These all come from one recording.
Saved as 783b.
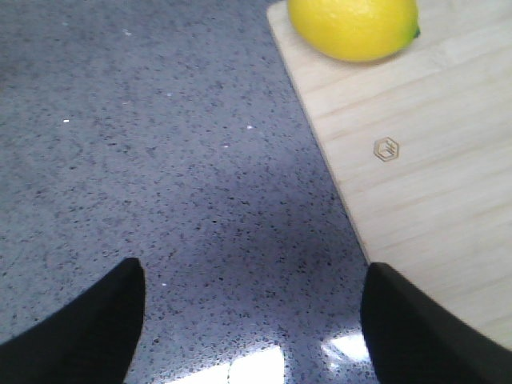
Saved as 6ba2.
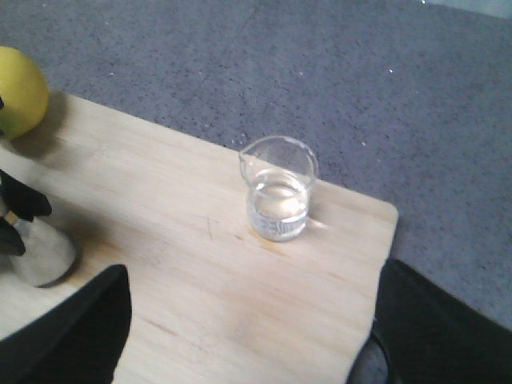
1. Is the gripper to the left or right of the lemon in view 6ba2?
right
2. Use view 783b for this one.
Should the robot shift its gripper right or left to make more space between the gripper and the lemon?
left
